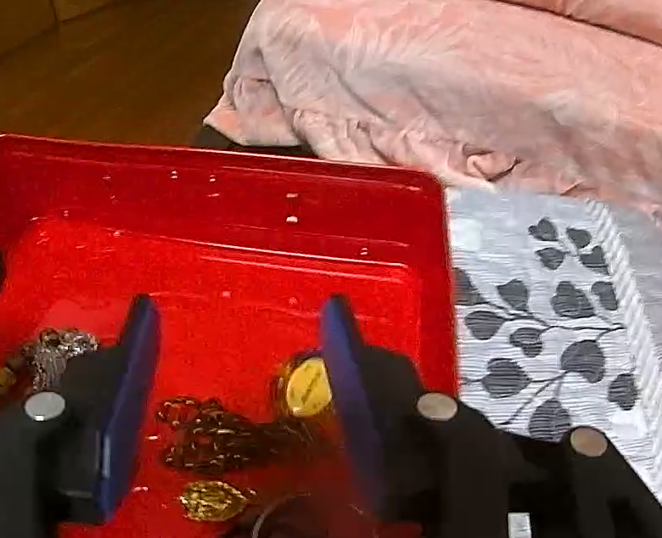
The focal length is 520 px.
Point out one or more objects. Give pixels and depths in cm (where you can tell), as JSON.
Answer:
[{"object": "gold leaf pendant", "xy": [216, 501], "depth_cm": 19.3}, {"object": "gold chain", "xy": [216, 434]}, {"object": "yellow round pendant", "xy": [305, 387], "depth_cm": 22.0}]

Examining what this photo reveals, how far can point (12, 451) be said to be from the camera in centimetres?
6.5

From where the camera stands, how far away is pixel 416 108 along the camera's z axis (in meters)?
0.63

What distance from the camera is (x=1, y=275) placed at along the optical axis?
0.14 metres

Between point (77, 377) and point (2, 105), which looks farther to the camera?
point (2, 105)

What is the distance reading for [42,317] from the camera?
0.25 meters

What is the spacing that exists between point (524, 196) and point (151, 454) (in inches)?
10.56

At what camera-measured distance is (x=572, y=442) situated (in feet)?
0.26

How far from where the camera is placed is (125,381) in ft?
0.29

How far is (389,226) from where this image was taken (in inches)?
10.32

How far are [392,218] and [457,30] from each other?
1.624 ft

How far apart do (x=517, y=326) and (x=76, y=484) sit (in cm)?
23.7

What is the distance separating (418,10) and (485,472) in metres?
0.71

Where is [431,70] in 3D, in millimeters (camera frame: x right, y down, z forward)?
(129, -236, 596)

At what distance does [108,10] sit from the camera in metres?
1.65

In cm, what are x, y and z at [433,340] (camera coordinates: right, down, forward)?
(4.5, 3.2, 22.3)

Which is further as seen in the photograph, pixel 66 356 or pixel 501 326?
pixel 501 326

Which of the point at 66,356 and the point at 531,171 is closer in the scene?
the point at 66,356
